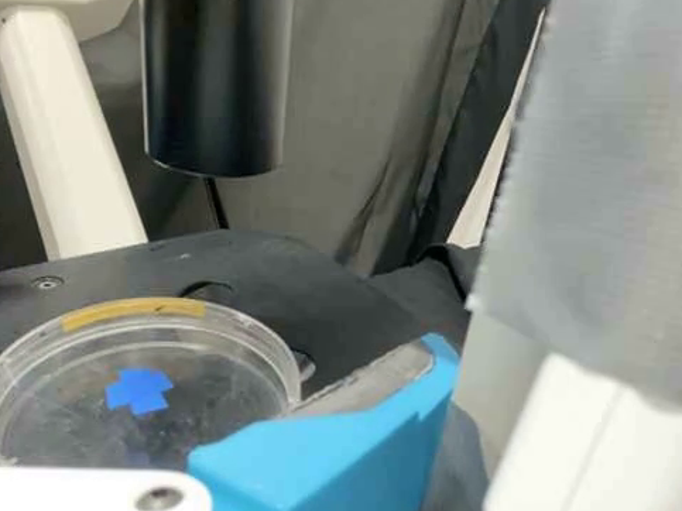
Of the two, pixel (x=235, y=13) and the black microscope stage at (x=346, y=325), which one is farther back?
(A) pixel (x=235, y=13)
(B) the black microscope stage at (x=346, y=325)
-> (B)
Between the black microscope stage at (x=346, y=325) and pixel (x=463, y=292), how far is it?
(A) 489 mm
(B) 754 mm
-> (A)
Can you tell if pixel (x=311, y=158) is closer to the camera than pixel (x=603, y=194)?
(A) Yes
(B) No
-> (B)
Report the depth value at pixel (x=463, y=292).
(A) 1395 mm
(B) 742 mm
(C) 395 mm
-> (B)
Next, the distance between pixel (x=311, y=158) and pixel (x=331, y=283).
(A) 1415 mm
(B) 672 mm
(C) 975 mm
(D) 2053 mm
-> (B)
